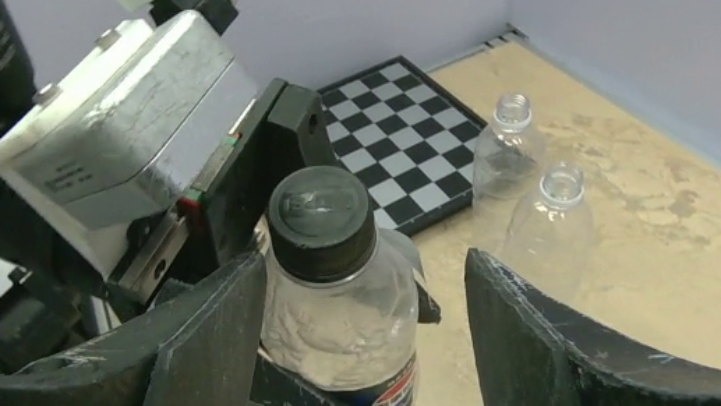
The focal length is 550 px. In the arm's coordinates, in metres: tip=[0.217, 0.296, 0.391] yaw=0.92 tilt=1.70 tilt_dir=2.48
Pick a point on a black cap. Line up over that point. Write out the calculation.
Black cap: at (321, 222)
Spot straight below the gripper: (374, 329)
Gap right in the picture ~ -0.011 m
Gap up in the picture ~ 0.009 m
Picture right, in the arm's axes = (cos(yaw), sin(yaw)) = (cos(0.92), sin(0.92)) = (0.606, 0.796)
Picture up, in the arm's axes = (-sin(yaw), cos(yaw)) = (-0.796, 0.606)
Move = gap right * picture right + gap up * picture up = -0.011 * (0.606, 0.796) + 0.009 * (-0.796, 0.606) = (-0.014, -0.003) m
Target = tip + move = (0.217, 0.296) + (-0.014, -0.003) = (0.203, 0.293) m
Distance to move = sqrt((-0.014)**2 + (-0.003)**2) = 0.014 m
Lined up to begin with (within 0.02 m)? 0.014 < 0.02, so yes
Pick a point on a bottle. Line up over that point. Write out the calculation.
Bottle: at (343, 296)
Spot straight below the gripper: (374, 329)
Gap right in the picture ~ -0.008 m
Gap up in the picture ~ 0.002 m
Picture right, in the arm's axes = (cos(yaw), sin(yaw)) = (cos(0.92), sin(0.92)) = (0.606, 0.796)
Picture up, in the arm's axes = (-sin(yaw), cos(yaw)) = (-0.796, 0.606)
Move = gap right * picture right + gap up * picture up = -0.008 * (0.606, 0.796) + 0.002 * (-0.796, 0.606) = (-0.006, -0.005) m
Target = tip + move = (0.217, 0.296) + (-0.006, -0.005) = (0.211, 0.291) m
Distance to move = sqrt((-0.006)**2 + (-0.005)**2) = 0.008 m
Lined up to begin with (within 0.02 m)? 0.008 < 0.02, so yes
